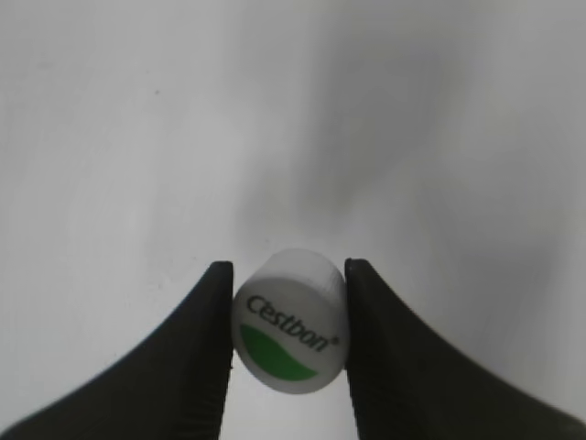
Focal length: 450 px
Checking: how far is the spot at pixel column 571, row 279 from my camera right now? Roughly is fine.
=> about 16 centimeters
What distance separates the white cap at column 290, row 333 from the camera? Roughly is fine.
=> about 10 centimeters
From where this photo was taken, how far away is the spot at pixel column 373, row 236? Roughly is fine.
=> about 16 centimeters
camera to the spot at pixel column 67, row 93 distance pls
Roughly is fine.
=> about 15 centimeters
